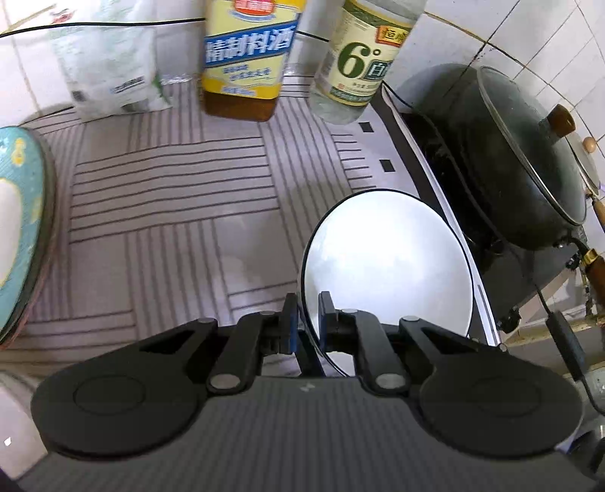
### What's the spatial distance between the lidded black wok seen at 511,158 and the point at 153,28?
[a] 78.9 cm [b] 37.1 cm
b

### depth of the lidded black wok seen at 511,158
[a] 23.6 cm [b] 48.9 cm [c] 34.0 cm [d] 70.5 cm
a

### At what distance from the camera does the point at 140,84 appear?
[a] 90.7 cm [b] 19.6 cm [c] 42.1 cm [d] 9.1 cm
b

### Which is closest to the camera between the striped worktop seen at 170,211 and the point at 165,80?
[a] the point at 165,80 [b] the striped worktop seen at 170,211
b

